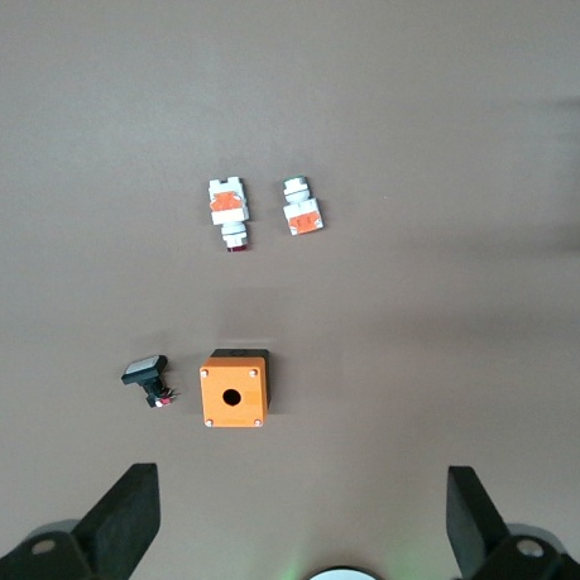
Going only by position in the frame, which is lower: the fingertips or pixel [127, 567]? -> Pixel [127, 567].
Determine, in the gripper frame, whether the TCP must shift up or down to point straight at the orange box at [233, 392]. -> Down.
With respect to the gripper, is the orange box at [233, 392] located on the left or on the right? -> Left.
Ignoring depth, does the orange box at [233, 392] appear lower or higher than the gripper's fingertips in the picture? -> Higher.
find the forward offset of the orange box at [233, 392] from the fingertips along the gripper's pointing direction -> ~42.1 cm.
